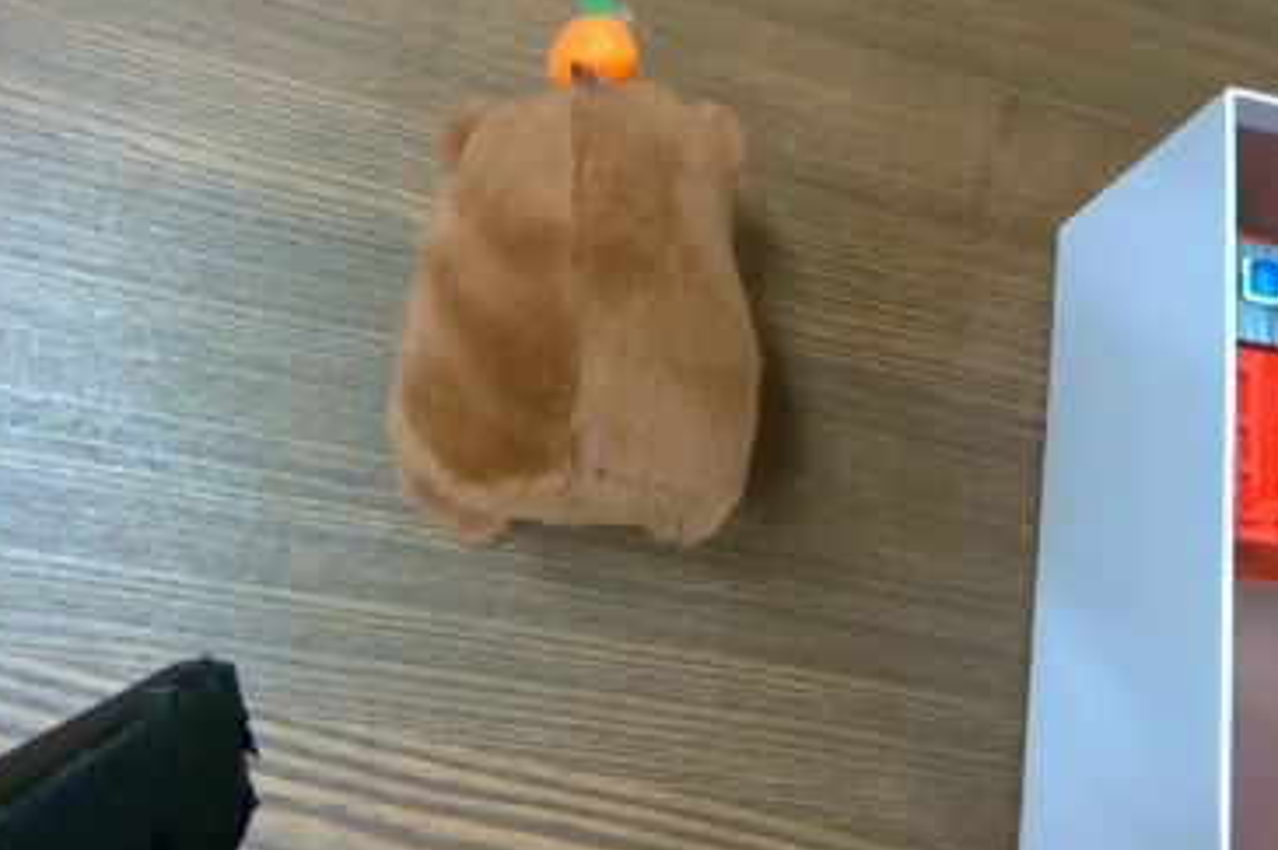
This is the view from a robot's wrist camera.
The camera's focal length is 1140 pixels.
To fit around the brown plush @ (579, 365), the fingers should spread 7 cm.
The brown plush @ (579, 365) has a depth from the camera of 22 cm.
